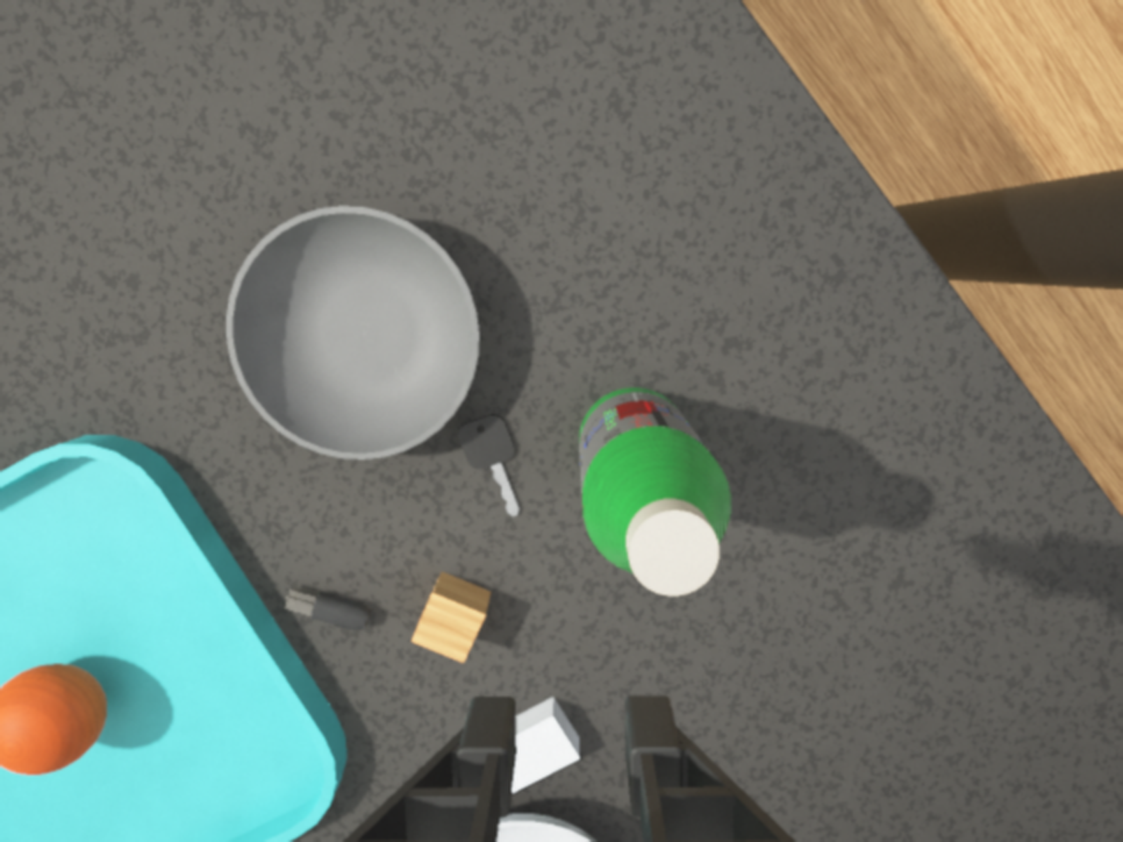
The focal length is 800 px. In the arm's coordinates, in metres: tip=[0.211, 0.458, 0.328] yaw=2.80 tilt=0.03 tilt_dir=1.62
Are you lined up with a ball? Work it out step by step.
Ball: pixel (50, 718)
Where the gripper would land: (568, 443)
Error right in the image ≈ -0.269 m
Error up in the image ≈ -0.129 m
Image right, in the arm's axes = (cos(yaw), sin(yaw)) = (cos(2.80), sin(2.80)) = (-0.942, 0.335)
Image up, in the arm's axes = (-sin(yaw), cos(yaw)) = (-0.335, -0.942)
Move = error right × image right + error up × image up = -0.269 × (-0.942, 0.335) + (-0.129) × (-0.335, -0.942) = (0.297, 0.031) m
Goal = tip + move = (0.211, 0.458) + (0.297, 0.031) = (0.508, 0.489) m
Distance to move = √(0.297² + 0.031²) = 0.299 m
Lined up (within 0.02 m)? 0.299 ≥ 0.02, so no
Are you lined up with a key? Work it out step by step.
Key: pixel (490, 451)
Where the gripper would land: (568, 443)
Error right in the image ≈ -0.042 m
Error up in the image ≈ -0.003 m
Image right, in the arm's axes = (cos(yaw), sin(yaw)) = (cos(2.80), sin(2.80)) = (-0.942, 0.335)
Image up, in the arm's axes = (-sin(yaw), cos(yaw)) = (-0.335, -0.942)
Move = error right × image right + error up × image up = -0.042 × (-0.942, 0.335) + (-0.003) × (-0.335, -0.942) = (0.041, -0.011) m
Goal = tip + move = (0.211, 0.458) + (0.041, -0.011) = (0.252, 0.447) m
Distance to move = √(0.041² + (-0.011)²) = 0.042 m
Lined up (within 0.02 m)? 0.042 ≥ 0.02, so no
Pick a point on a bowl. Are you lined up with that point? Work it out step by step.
Bowl: pixel (351, 332)
Where the gripper would land: (568, 443)
Error right in the image ≈ -0.112 m
Error up in the image ≈ 0.062 m
Image right, in the arm's axes = (cos(yaw), sin(yaw)) = (cos(2.80), sin(2.80)) = (-0.942, 0.335)
Image up, in the arm's axes = (-sin(yaw), cos(yaw)) = (-0.335, -0.942)
Move = error right × image right + error up × image up = -0.112 × (-0.942, 0.335) + 0.062 × (-0.335, -0.942) = (0.085, -0.096) m
Goal = tip + move = (0.211, 0.458) + (0.085, -0.096) = (0.296, 0.362) m
Distance to move = √(0.085² + (-0.096)²) = 0.128 m
Lined up (within 0.02 m)? 0.128 ≥ 0.02, so no
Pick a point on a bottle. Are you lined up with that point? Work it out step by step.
Bottle: pixel (651, 492)
Where the gripper would land: (568, 443)
Error right in the image ≈ 0.030 m
Error up in the image ≈ 0.015 m (measured parallel to the ground, though from here the point appears below the landing spot)
Image right, in the arm's axes = (cos(yaw), sin(yaw)) = (cos(2.80), sin(2.80)) = (-0.942, 0.335)
Image up, in the arm's axes = (-sin(yaw), cos(yaw)) = (-0.335, -0.942)
Move = error right × image right + error up × image up = 0.030 × (-0.942, 0.335) + 0.015 × (-0.335, -0.942) = (-0.033, -0.004) m
Goal = tip + move = (0.211, 0.458) + (-0.033, -0.004) = (0.178, 0.454) m
Distance to move = √((-0.033)² + (-0.004)²) = 0.033 m
Lined up (within 0.02 m)? 0.033 ≥ 0.02, so no
